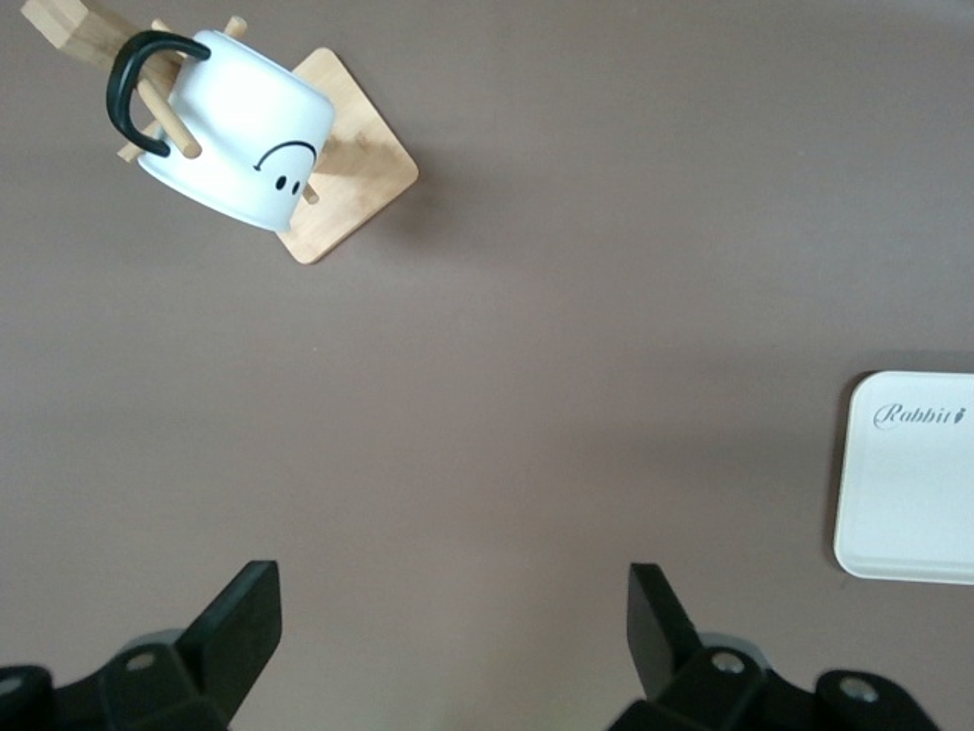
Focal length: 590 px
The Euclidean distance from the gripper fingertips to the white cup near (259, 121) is 11.5 in.
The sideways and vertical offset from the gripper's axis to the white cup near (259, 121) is 4.8 in left and 7.4 in up.
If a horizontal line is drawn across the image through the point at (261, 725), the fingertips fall above it.
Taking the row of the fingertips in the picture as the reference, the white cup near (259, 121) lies above it.
